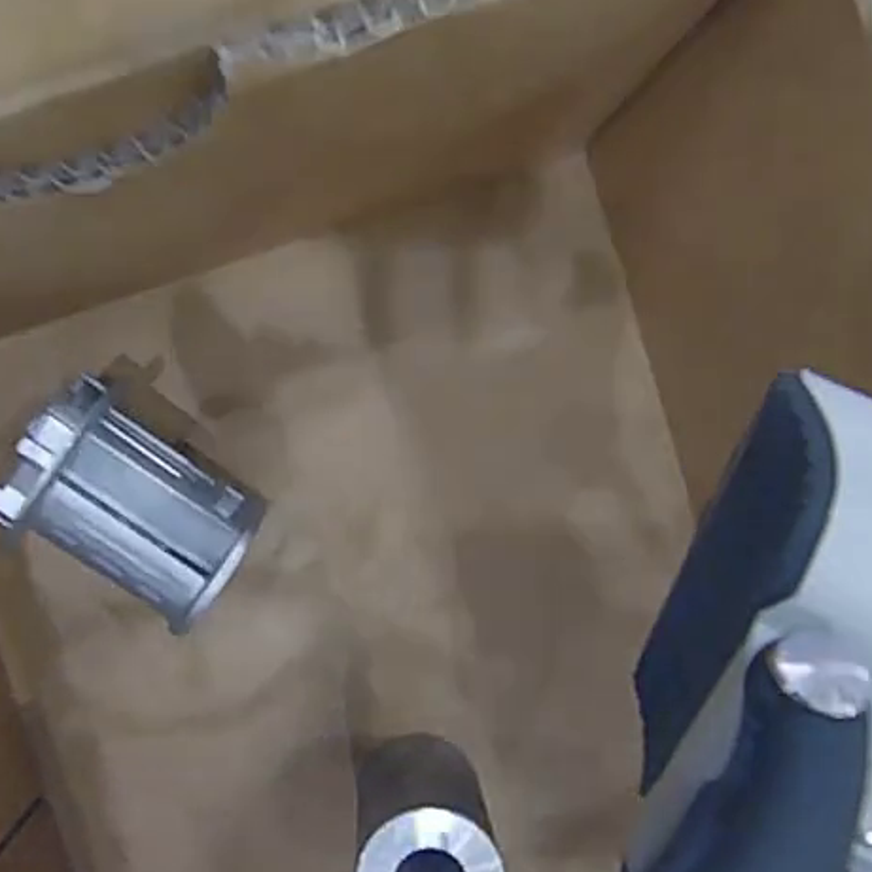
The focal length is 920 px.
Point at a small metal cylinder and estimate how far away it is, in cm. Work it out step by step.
Pixel: (424, 850)
Edge pixels: (358, 844), (494, 844)
Size in the image = 494 - 358 = 136 px
Physical size ≈ 3.4 cm
Depth = focal length * physical size / size in the image = 920 * 3.4 / 136 = 23.0 cm
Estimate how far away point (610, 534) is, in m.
0.272
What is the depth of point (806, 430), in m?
0.087
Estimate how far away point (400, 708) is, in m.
0.278
